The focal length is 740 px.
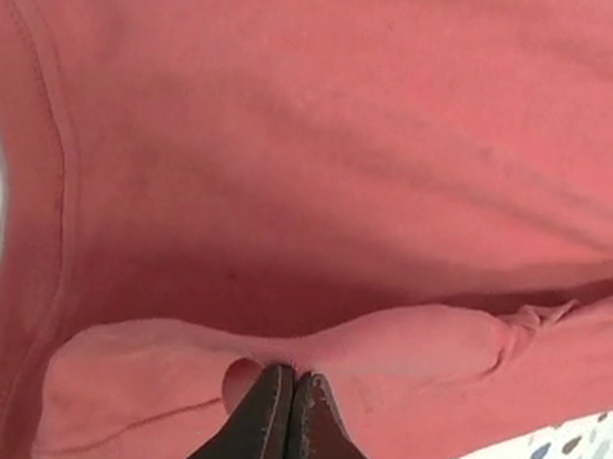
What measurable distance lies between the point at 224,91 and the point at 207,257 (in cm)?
6.3

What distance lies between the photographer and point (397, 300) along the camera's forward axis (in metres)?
0.350

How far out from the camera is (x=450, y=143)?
1.109ft

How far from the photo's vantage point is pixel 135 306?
278mm

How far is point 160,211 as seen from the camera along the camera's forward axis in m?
0.272

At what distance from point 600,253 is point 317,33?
0.787ft

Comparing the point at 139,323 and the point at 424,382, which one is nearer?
the point at 139,323

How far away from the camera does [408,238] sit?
1.122 feet

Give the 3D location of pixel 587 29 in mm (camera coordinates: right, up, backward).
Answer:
(139, 99, -364)

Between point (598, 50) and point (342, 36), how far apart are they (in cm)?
15.8

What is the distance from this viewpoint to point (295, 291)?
1.037 ft

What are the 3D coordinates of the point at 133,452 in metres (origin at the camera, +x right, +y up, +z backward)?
(-0.062, -0.080, -0.264)

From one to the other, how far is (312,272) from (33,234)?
11.7 centimetres

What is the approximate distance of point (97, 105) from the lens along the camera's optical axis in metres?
0.249

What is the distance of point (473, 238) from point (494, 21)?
10.3cm

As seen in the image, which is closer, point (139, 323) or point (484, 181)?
point (139, 323)

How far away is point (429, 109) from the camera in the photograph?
1.069ft

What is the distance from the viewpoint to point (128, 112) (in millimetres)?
255

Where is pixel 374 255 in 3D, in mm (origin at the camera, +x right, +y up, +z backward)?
(31, -12, -334)

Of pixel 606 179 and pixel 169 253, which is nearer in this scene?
pixel 169 253

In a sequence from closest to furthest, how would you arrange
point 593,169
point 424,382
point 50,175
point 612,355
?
point 50,175, point 424,382, point 593,169, point 612,355

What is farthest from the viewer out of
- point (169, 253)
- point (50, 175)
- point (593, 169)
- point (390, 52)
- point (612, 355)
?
point (612, 355)

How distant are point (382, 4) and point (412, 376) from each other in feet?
0.574
